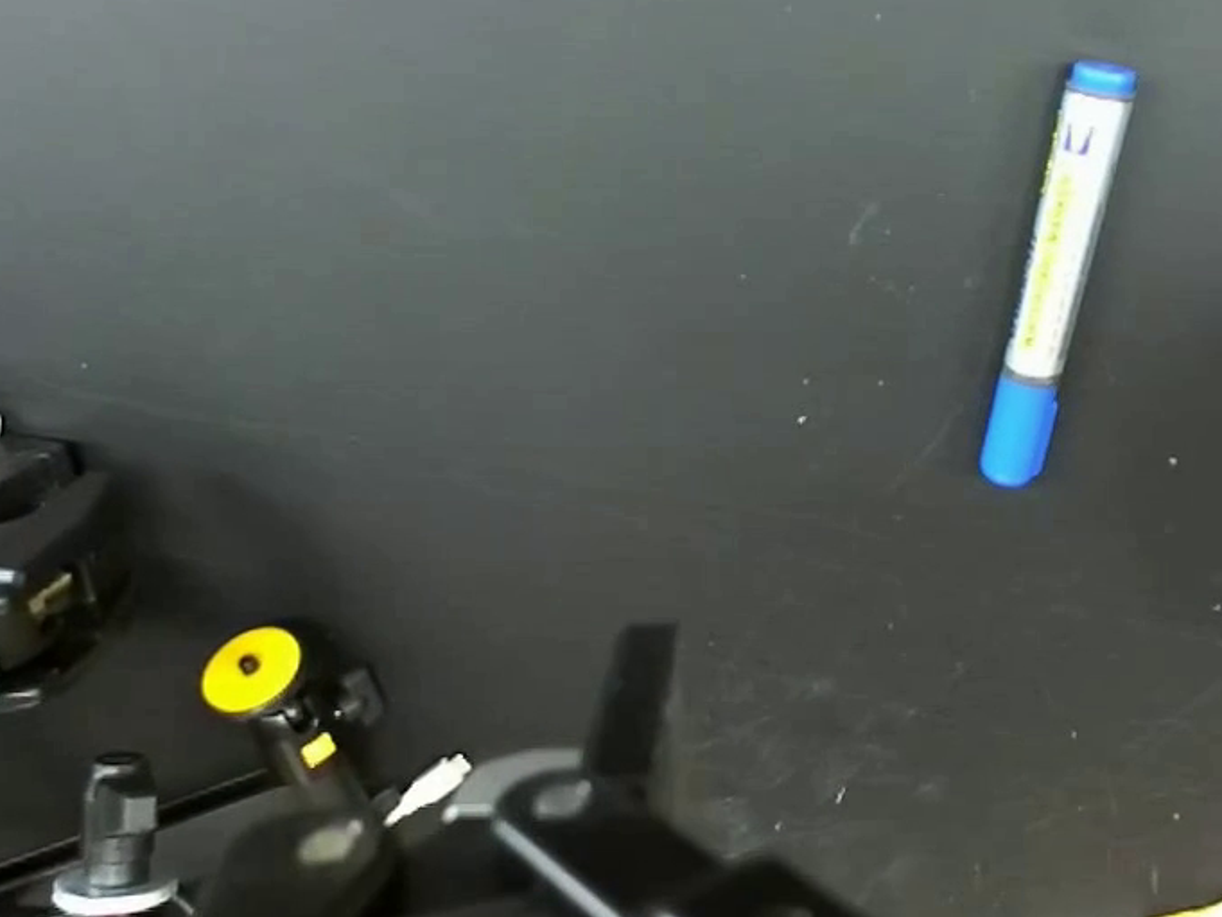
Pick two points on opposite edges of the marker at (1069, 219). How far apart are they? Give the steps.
Physical span: about 13.4 cm
Endpoints: (1008, 487), (1105, 63)
Span in the image = sqrt((1105 - 1008)^2 + (487 - 63)^2) = 435 px
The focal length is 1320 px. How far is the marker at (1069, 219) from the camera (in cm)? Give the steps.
Depth = focal length * physical span / span in the image = 1320 * 13.4 / 435 = 40.7 cm
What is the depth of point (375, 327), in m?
0.429
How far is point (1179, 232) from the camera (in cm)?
39.6
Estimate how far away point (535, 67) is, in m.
0.384
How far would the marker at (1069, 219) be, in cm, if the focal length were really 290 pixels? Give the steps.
Depth = focal length * physical span / span in the image = 290 * 13.4 / 435 = 8.9 cm
